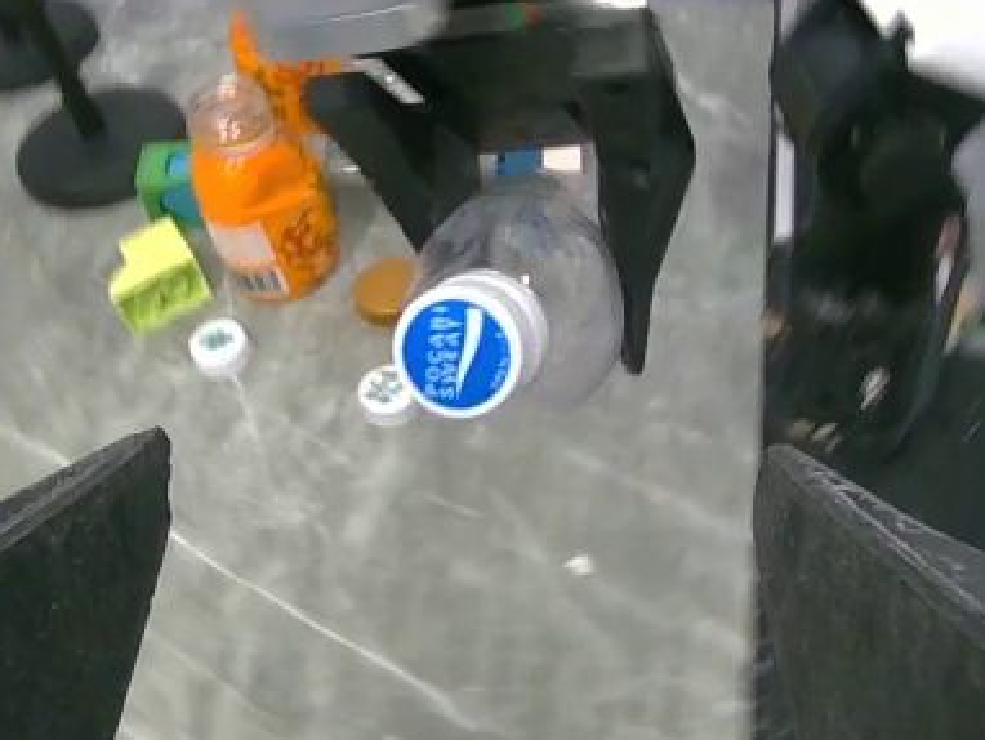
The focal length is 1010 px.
The orange bottle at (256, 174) sits, compared with the cap at (468, 346), to the left in the photo.
To reach the cap at (468, 346), the yellow-green block at (158, 287) would have to move horizontally in the image, toward the right.
Along the camera's depth axis, the cap at (468, 346) relative to the orange bottle is closer.
Toward the orange bottle, the yellow-green block at (158, 287) must move in the image in this vertical direction: up.
